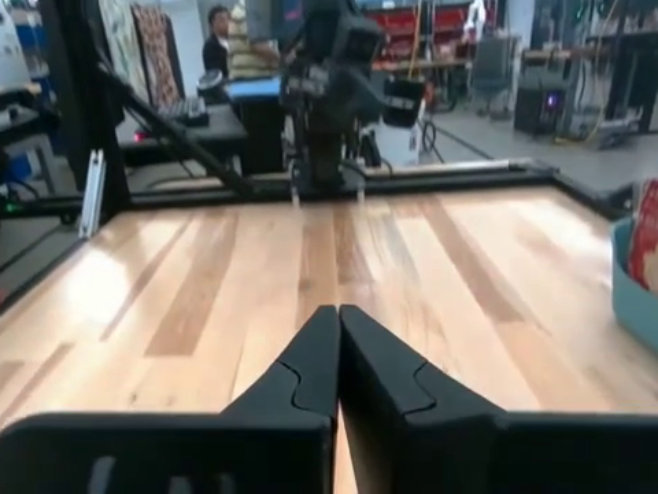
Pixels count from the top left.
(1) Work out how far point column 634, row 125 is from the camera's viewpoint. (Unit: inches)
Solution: 175.5 in
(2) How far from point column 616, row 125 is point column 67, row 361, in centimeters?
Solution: 518.9 cm
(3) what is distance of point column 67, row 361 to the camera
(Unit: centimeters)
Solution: 37.6 cm
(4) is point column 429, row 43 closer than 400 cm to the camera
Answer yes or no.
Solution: no
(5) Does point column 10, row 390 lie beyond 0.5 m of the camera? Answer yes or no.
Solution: no
